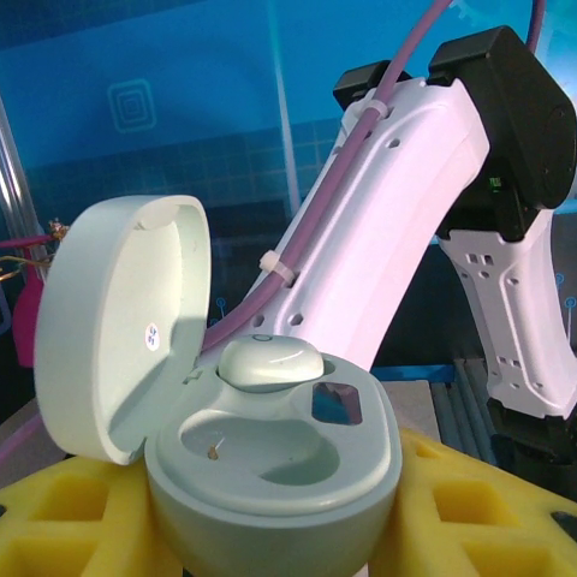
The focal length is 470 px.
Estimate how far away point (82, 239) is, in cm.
7.4
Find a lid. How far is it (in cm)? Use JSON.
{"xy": [125, 301], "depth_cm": 9.0}
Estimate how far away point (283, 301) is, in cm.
19.7
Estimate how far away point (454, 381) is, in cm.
73.0
